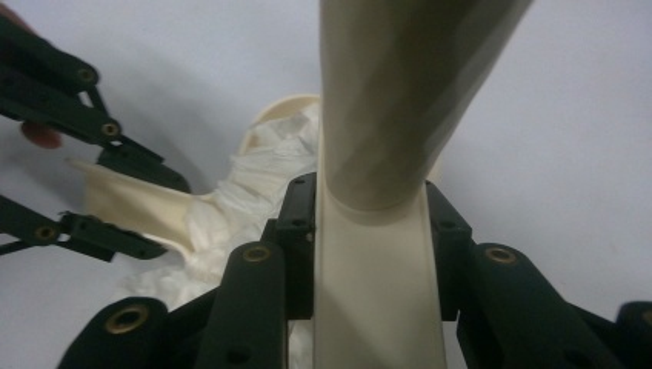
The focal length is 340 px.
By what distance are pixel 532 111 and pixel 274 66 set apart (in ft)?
0.543

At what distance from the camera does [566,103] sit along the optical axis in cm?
20.1

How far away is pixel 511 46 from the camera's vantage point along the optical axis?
0.728 ft

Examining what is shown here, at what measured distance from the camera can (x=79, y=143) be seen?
20.9 cm

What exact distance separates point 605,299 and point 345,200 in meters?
0.155

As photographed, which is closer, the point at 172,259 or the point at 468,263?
the point at 468,263

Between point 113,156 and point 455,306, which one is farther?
point 113,156

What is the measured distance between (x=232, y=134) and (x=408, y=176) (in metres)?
0.160

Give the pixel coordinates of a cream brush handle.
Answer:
(385, 100)

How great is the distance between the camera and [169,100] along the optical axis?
220 mm

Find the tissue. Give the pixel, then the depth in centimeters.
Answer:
(254, 185), 15.9 centimeters

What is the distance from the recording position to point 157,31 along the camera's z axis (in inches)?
9.75

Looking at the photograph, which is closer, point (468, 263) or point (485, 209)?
point (468, 263)

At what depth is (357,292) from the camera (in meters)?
0.073

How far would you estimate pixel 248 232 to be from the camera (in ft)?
0.469

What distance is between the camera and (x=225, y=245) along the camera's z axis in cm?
14.7

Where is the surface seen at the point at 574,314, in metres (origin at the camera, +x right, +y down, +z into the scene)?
(0.041, 0.022, 0.055)

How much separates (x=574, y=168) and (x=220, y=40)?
0.240 metres

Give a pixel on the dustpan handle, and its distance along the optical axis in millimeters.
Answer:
(131, 202), 167 millimeters

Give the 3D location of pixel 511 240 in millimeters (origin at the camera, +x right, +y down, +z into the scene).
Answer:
(94, 29, 169)
